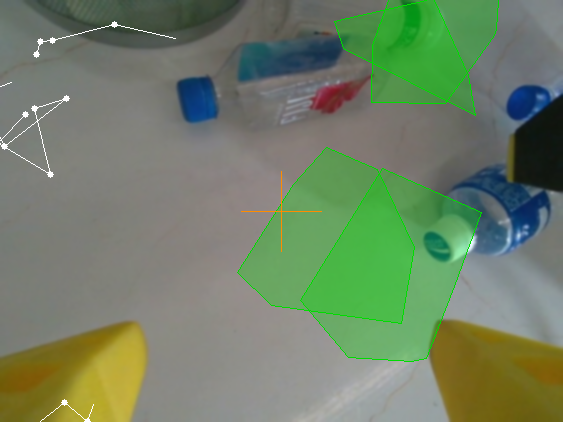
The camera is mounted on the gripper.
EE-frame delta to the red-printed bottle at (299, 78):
right 10 mm / up 50 mm / forward 193 mm
